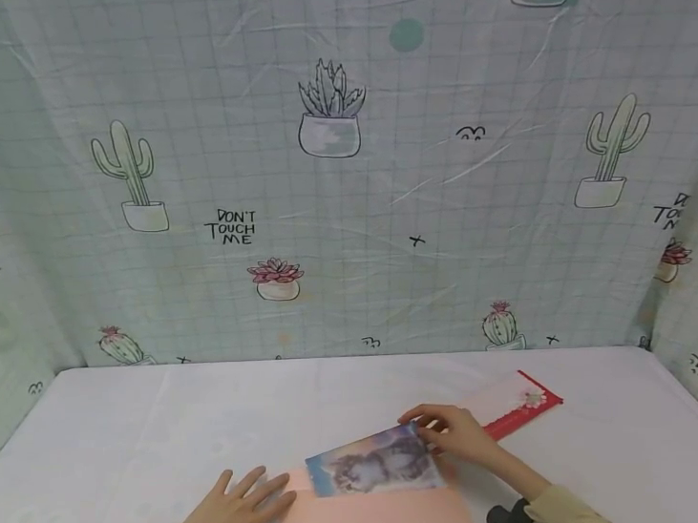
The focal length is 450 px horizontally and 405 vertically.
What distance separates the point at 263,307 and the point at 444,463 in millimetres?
366

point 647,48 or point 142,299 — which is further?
point 142,299

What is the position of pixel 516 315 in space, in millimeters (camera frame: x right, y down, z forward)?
(276, 99, 739)

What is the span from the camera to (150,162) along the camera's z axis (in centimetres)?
58.3

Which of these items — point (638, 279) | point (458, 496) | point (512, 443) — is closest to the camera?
point (458, 496)

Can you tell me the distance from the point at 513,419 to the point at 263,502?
1.197ft

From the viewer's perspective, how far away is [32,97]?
53.0cm

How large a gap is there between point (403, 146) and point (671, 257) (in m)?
0.463

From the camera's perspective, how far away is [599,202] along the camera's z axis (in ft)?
2.099

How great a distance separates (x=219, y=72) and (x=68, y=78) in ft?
0.560

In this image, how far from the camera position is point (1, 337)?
0.622 meters

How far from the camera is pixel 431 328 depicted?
742 millimetres

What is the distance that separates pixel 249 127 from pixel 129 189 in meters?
0.189

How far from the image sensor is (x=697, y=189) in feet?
2.087

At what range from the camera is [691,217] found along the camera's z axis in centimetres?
65.9

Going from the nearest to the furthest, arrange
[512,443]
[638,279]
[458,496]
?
[458,496]
[512,443]
[638,279]

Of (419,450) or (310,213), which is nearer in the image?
(419,450)

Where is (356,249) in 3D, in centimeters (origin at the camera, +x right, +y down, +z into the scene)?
(1.1, -1.9, 66.1)

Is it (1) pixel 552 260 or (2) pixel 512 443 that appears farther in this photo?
(1) pixel 552 260

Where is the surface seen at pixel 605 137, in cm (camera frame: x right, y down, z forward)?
(33.2, -17.6, 59.8)

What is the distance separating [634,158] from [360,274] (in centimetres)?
40.5

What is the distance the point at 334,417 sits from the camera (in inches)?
25.39

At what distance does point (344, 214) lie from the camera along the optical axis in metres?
0.630
